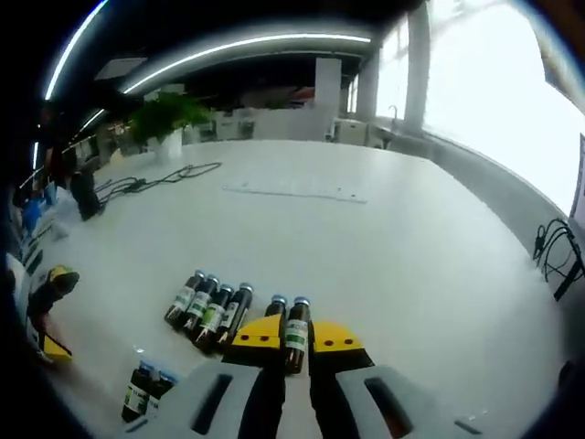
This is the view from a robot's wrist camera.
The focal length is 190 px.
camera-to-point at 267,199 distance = 34.6 centimeters
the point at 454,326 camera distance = 13.9 centimeters
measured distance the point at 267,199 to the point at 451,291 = 32.6 centimeters
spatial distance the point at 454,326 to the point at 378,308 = 9.7 centimeters
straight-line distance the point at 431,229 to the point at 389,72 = 323.3 centimeters
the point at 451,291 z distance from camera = 17.8 centimeters
